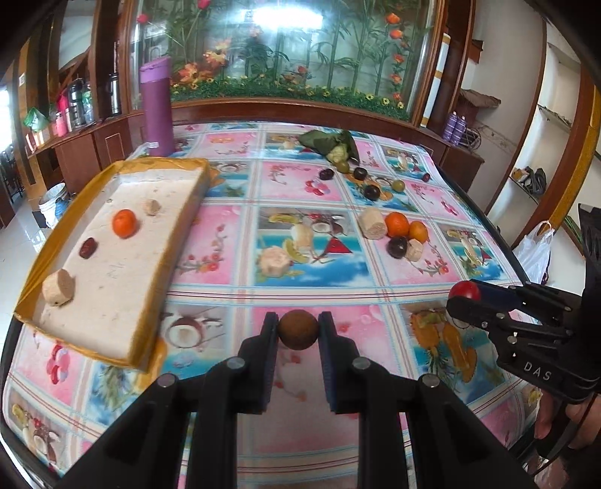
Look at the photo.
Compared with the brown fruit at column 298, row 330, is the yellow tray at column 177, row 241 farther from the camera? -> Yes
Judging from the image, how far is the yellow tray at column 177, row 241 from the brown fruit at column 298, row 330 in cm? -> It's about 16.6 centimeters.
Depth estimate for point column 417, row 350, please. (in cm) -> 18.5 centimeters or so.
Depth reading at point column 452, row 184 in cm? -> Depth: 49.2 centimeters.
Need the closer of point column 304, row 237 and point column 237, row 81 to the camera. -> Point column 304, row 237 is nearer.
